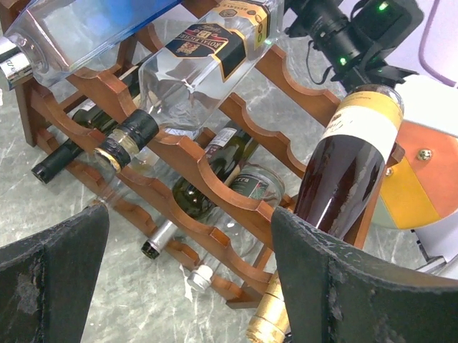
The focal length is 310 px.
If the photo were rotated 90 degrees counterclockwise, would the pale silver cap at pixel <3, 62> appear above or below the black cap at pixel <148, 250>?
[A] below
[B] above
[A] below
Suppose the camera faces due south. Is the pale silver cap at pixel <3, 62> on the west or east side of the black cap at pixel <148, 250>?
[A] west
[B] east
[B] east
